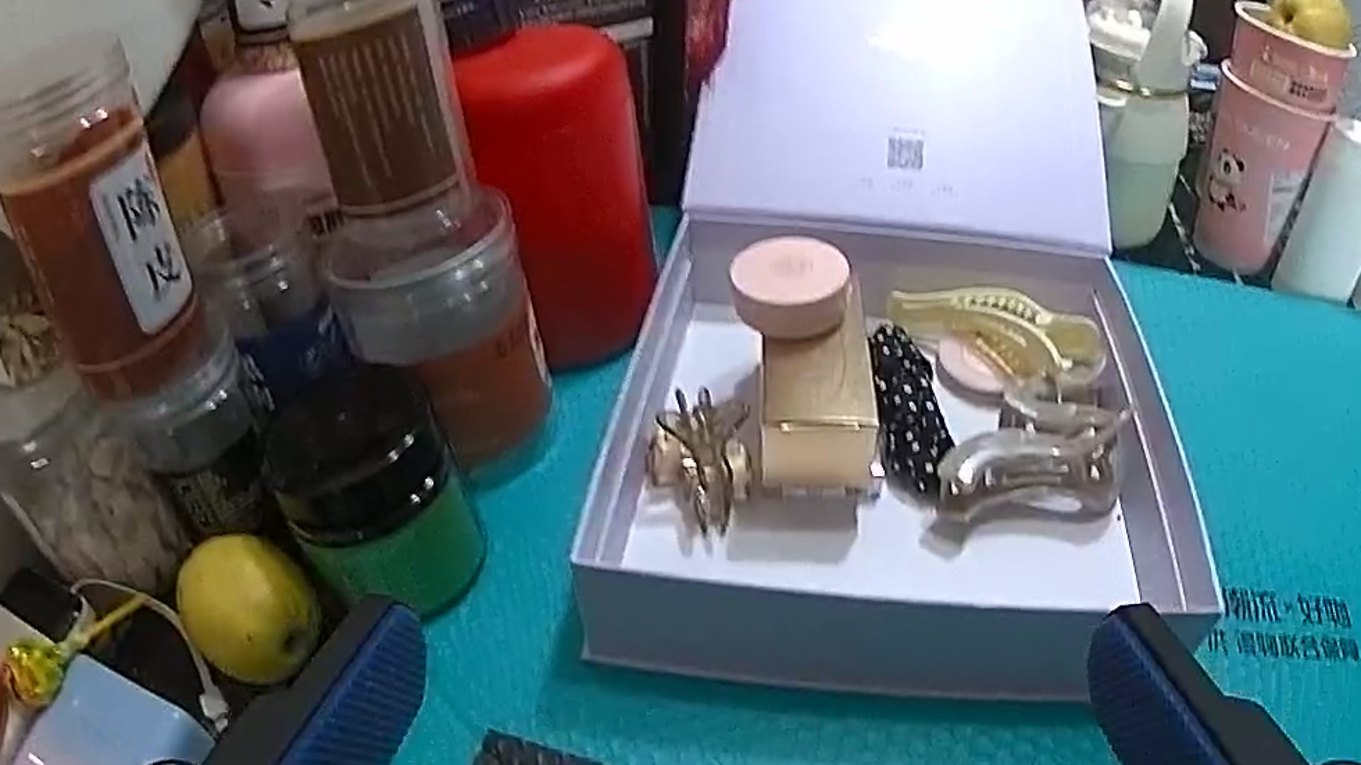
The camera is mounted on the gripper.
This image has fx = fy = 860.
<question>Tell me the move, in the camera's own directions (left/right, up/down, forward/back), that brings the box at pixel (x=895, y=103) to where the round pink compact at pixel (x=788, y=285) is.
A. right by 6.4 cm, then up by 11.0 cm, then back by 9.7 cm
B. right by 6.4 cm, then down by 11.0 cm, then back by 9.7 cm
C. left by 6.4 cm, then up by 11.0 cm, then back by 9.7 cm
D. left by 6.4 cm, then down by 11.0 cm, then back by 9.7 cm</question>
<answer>D.</answer>
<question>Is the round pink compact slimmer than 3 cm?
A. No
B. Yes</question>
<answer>A.</answer>
